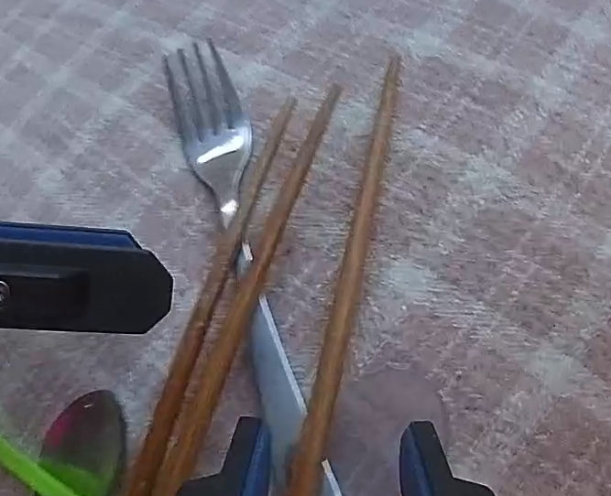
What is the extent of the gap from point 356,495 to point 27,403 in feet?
0.382

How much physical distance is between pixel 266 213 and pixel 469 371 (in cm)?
7.9

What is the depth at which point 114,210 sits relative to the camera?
0.195 m

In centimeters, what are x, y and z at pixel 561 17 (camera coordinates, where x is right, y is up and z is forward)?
(9.3, 8.6, 18.0)

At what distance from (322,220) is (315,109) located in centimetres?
4.3

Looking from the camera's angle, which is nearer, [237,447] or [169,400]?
[237,447]

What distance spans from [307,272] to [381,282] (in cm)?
2.2

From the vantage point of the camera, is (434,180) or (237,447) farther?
(434,180)

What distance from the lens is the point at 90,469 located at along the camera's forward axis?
0.497 ft

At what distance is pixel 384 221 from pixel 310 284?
0.028 m

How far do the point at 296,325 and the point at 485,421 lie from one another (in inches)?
2.30

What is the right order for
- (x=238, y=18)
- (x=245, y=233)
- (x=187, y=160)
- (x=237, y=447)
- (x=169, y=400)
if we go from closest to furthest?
1. (x=237, y=447)
2. (x=169, y=400)
3. (x=245, y=233)
4. (x=187, y=160)
5. (x=238, y=18)

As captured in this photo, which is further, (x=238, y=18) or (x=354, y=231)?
(x=238, y=18)

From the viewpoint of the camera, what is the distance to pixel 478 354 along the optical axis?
140 millimetres

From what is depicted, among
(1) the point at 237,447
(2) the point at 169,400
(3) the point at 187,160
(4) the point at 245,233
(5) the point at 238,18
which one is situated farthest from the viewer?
(5) the point at 238,18

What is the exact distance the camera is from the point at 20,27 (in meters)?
0.276

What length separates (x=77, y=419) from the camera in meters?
0.161

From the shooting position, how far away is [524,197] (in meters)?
0.155

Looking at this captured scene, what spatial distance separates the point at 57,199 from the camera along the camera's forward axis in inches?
8.14

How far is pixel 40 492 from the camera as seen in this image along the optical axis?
0.151m

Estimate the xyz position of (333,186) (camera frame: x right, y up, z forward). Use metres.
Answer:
(0.009, 0.019, 0.174)

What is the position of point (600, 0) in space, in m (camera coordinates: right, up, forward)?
(0.111, 0.097, 0.179)

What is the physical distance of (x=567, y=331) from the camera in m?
0.136
